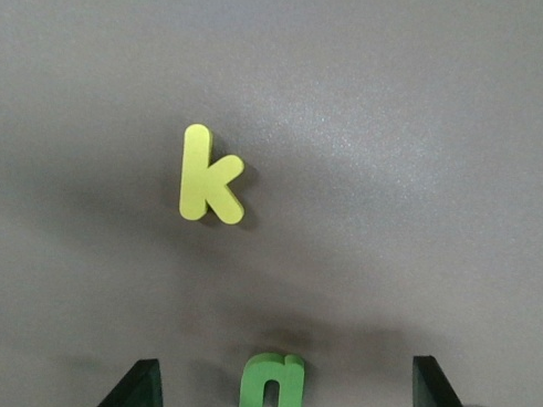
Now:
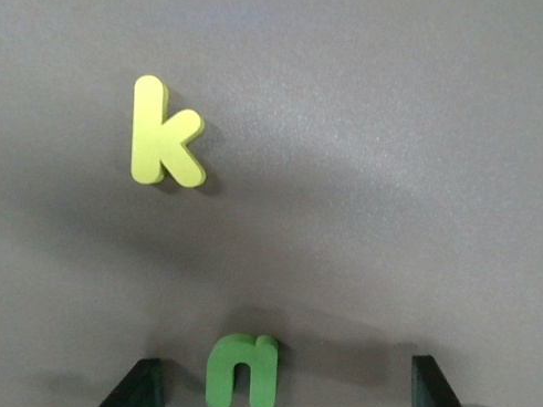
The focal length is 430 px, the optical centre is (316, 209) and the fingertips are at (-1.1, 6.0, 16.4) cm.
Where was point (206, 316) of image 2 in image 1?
[240, 335]
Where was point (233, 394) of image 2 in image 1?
out of view
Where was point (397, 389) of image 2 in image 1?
[399, 391]
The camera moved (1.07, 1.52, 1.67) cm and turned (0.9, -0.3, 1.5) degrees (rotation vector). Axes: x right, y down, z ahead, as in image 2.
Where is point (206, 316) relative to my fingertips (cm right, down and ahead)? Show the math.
In image 1: (240, 335)
Lens distortion: small
Without the rotation = (240, 335) rotated by (-0.9, 0.3, -1.5) degrees = (245, 344)
Shift in x = 245 − 206 = 39 px
Pixels from centre = 245 − 316 = -71 px
Depth = (focal length × move right − pixels from centre × move ahead) ÷ shift = (430 × 1.07 − (-71) × 1.67) ÷ 39 = (460.1 − (-118.57)) ÷ 39 = 578.67 ÷ 39 = 14.8 cm
Right of the camera = (x − centre x) × depth ÷ focal length = (206 − 316) × 14.8 ÷ 430 = -3.8 cm
Down from the camera = (y − centre y) × depth ÷ focal length = (316 − 209) × 14.8 ÷ 430 = 3.7 cm
Offset = (right, down, depth) − fingertips = (-3.8, 3.7, 14.8) − (-1.1, 6.0, 16.4) = (-2.7, -2.3, -1.6) cm
If I closed now, would that point be between the fingertips? no
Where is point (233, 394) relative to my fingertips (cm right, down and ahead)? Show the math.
In image 1: out of view, so can't triangulate
Estimated depth ≈ 14.8 cm
Right of the camera = (x − centre x) × depth ÷ focal length = (233 − 316) × 14.8 ÷ 430 = -2.9 cm
Down from the camera = (y − centre y) × depth ÷ focal length = (394 − 209) × 14.8 ÷ 430 = 6.4 cm
Offset = (right, down, depth) − fingertips = (-2.9, 6.4, 14.8) − (-1.1, 6.0, 16.4) = (-1.8, 0.4, -1.6) cm
If I closed now, would that point be between the fingertips? yes
